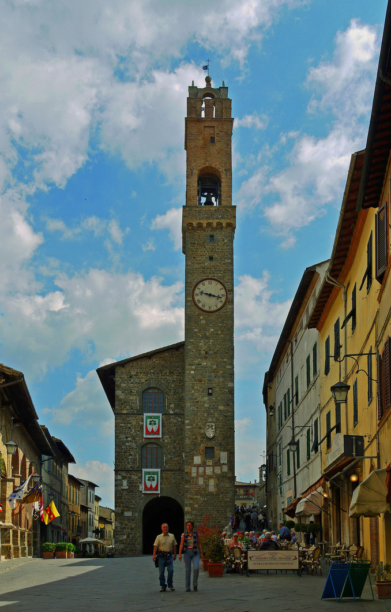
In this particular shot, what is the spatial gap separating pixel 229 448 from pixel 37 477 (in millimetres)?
11732

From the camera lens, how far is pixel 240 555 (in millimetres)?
16603

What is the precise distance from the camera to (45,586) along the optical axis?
14.4m

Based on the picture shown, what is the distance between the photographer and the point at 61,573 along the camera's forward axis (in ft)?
61.9

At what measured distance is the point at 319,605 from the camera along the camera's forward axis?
10.4 metres

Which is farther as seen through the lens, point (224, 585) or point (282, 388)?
point (282, 388)

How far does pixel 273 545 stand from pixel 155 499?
2222 centimetres

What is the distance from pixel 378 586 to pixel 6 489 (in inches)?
696

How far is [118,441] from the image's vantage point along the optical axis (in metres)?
38.8

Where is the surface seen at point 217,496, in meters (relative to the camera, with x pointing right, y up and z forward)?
(1.13, -9.69, 36.37)

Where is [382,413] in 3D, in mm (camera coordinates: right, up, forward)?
(3407, -1954, 13065)

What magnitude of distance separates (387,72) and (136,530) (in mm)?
32582

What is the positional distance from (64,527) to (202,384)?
2293 cm

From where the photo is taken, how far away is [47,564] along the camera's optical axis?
937 inches

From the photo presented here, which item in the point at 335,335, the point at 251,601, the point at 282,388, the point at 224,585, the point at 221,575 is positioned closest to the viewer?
the point at 251,601

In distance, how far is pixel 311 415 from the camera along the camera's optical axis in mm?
24711

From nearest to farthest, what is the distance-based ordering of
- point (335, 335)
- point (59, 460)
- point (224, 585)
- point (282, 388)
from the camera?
1. point (224, 585)
2. point (335, 335)
3. point (282, 388)
4. point (59, 460)

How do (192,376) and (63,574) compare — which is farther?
(192,376)

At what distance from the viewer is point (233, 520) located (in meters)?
35.4

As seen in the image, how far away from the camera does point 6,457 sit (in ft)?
83.2

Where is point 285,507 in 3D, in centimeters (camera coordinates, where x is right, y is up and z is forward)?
(421, -947, 3361)

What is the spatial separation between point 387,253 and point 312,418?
538 inches
